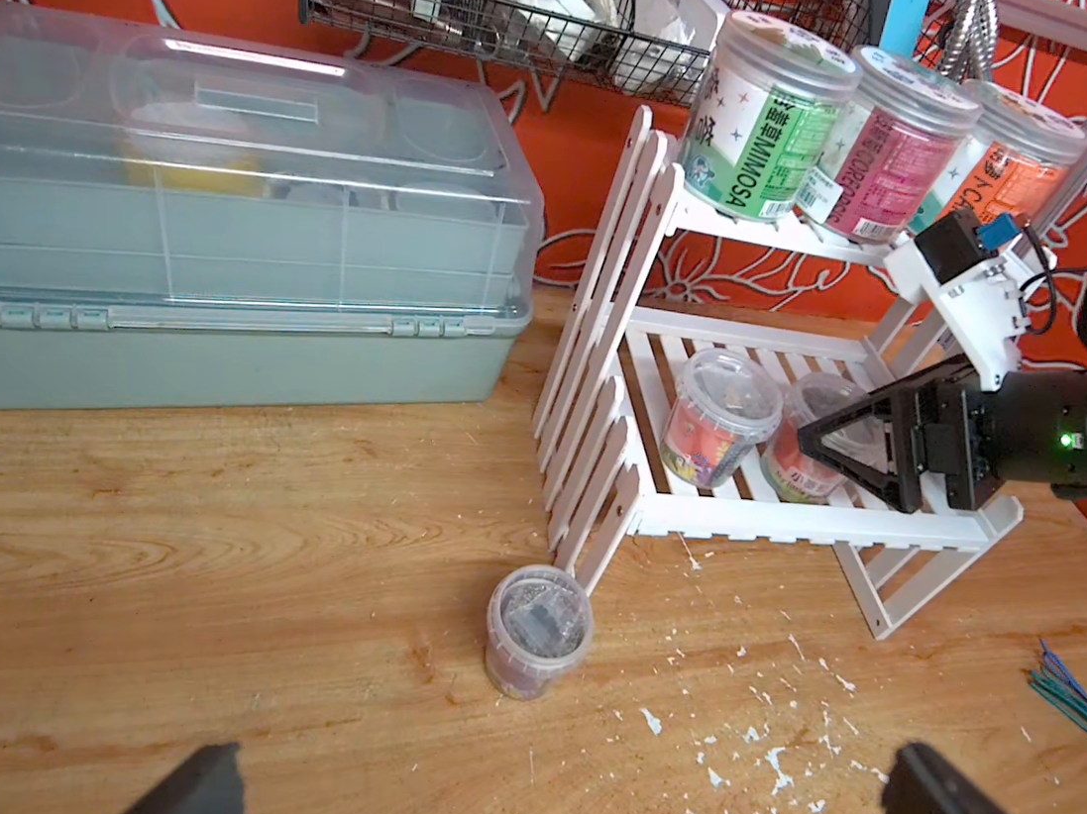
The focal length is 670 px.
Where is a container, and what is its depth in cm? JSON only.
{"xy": [779, 79], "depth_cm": 35.3}
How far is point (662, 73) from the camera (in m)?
0.520
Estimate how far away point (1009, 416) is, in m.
0.335
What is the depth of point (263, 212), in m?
0.441
